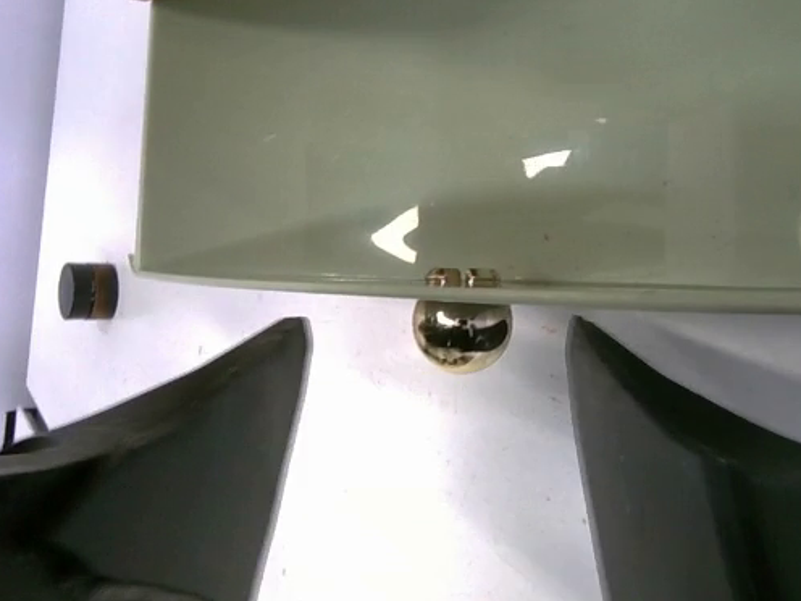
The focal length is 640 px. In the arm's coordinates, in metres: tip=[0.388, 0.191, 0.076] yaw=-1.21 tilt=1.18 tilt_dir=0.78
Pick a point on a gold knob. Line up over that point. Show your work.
Gold knob: at (464, 328)
Spot straight below the gripper: (437, 335)
Error right in the picture ≈ 0.011 m
Error up in the picture ≈ 0.002 m
Picture right, in the arm's axes = (cos(yaw), sin(yaw)) = (cos(-1.21), sin(-1.21)) = (0.353, -0.936)
Picture up, in the arm's axes = (-sin(yaw), cos(yaw)) = (0.936, 0.353)
Move = error right × picture right + error up × picture up = 0.011 × (0.353, -0.936) + 0.002 × (0.936, 0.353) = (0.006, -0.010) m
New position = tip + move = (0.388, 0.191) + (0.006, -0.010) = (0.394, 0.181) m
Length of the move = √(0.006² + (-0.010)²) = 0.012 m
Lined up before the move (within 0.02 m)? 0.012 < 0.02, so yes
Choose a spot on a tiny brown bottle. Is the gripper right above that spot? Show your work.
Tiny brown bottle: at (91, 291)
Spot straight below the gripper: (437, 335)
Error right in the picture ≈ -0.442 m
Error up in the picture ≈ 0.036 m
Picture right, in the arm's axes = (cos(yaw), sin(yaw)) = (cos(-1.21), sin(-1.21)) = (0.353, -0.936)
Picture up, in the arm's axes = (-sin(yaw), cos(yaw)) = (0.936, 0.353)
Move = error right × picture right + error up × picture up = -0.442 × (0.353, -0.936) + 0.036 × (0.936, 0.353) = (-0.122, 0.426) m
New position = tip + move = (0.388, 0.191) + (-0.122, 0.426) = (0.266, 0.617) m
Length of the move = √((-0.122)² + 0.426²) = 0.443 m
Lined up (within 0.02 m)? 0.443 ≥ 0.02, so no
